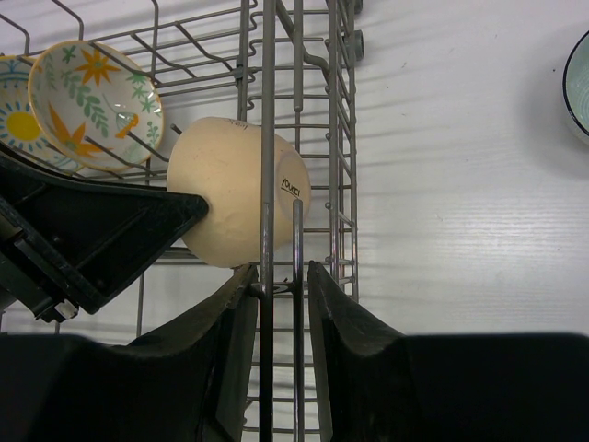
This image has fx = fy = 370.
With pixel columns counted from the left edge, is the dish rack @ (189, 62)'s column minus the centre column negative or positive? Answer: Negative
Which side edge, left or right, could the dish rack @ (189, 62) reach only after the longer sideways trip? Answer: Right
